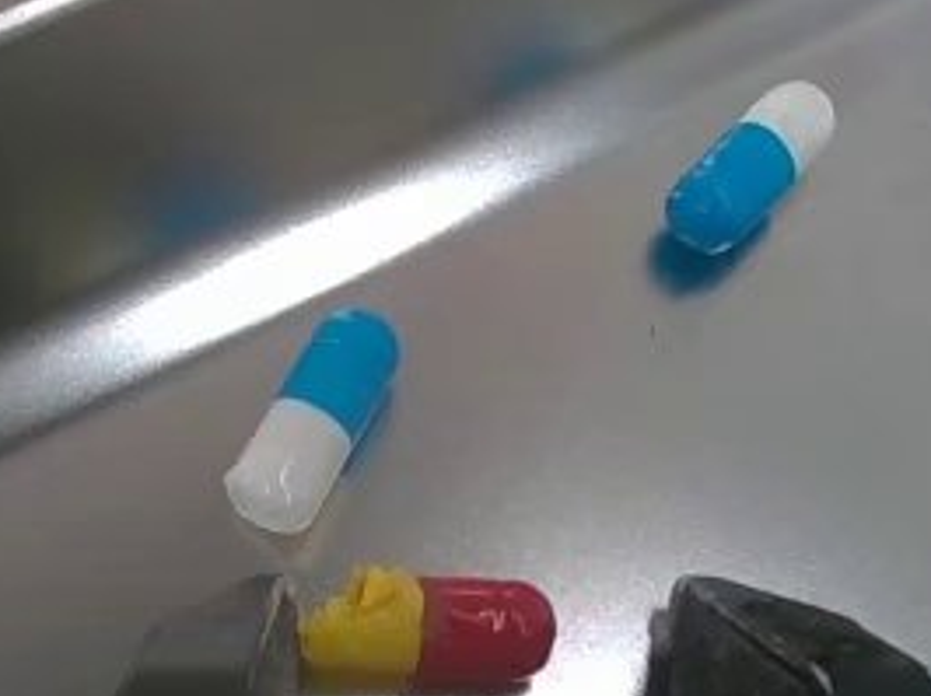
[request] Someone sharing the camera's viewpoint is told to glance toward the small blue-white capsule seen at x=722, y=204. With 12 o'clock straight ahead, should they glance nearer 3 o'clock or 9 o'clock?
[reply] 3 o'clock.
[request] Loading items starting from the right side of the image, is the small blue-white capsule seen at x=722, y=204 loaded before or after the red-yellow capsule seen at x=393, y=631?
[reply] Before.
[request] Reading the image from its top edge downward, does the small blue-white capsule seen at x=722, y=204 come before the red-yellow capsule seen at x=393, y=631?
[reply] Yes.
